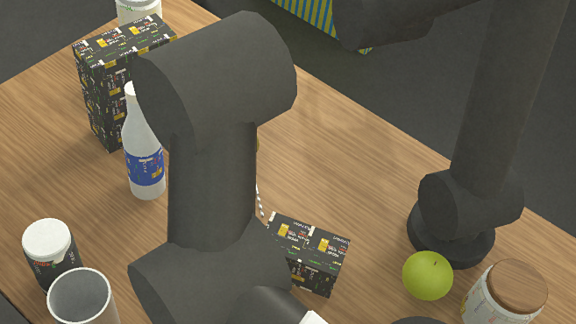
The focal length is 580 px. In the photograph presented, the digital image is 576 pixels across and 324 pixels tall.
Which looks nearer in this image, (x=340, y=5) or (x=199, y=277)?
(x=199, y=277)

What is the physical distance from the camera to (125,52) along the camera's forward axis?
2.938 ft

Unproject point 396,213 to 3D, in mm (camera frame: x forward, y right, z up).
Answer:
(1009, 186, -88)

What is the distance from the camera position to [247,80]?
405 millimetres

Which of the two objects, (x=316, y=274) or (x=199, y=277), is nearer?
(x=199, y=277)

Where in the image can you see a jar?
(50, 250)

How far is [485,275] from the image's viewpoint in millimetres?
840

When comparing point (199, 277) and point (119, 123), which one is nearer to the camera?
point (199, 277)

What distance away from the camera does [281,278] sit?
0.421 metres

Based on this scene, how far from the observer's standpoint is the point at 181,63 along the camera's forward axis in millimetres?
388

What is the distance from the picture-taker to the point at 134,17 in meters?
1.117

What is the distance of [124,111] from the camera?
0.971 meters

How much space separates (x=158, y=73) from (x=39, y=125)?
2.458 ft

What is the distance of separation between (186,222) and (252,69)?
117 mm

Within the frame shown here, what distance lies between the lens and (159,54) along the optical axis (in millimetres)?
394

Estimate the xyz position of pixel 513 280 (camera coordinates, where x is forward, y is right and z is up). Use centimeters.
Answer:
(82.0, 31.1, -16.5)

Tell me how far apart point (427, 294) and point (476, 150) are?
0.739ft

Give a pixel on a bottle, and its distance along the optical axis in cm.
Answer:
(141, 151), 86.9 cm

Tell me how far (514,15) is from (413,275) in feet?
1.273
